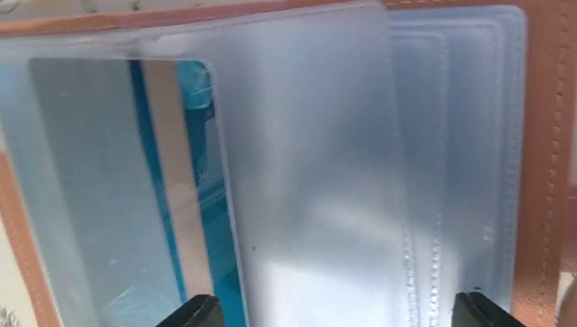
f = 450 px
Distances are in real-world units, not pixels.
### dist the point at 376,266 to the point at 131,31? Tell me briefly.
It's about 0.077 m.

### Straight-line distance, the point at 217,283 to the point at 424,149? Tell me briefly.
Roughly 0.062 m.

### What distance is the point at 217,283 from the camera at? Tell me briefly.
Estimated at 0.115 m.

